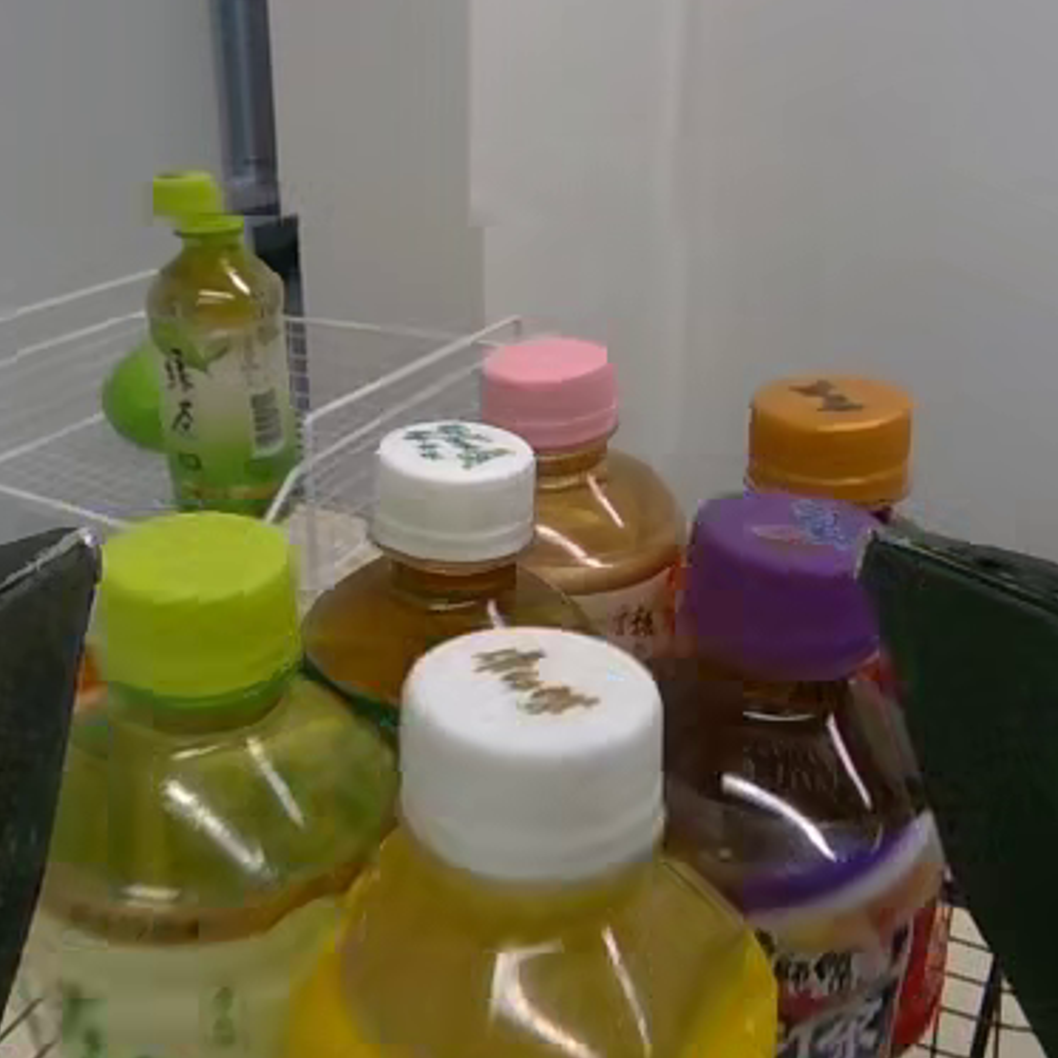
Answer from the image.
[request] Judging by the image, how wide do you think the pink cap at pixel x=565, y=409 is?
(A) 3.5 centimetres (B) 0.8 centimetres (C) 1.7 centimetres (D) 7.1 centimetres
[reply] A
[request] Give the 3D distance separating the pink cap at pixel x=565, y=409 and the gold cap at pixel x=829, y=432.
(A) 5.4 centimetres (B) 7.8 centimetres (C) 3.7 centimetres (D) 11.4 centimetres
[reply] B
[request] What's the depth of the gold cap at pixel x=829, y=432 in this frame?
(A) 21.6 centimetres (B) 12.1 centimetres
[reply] A
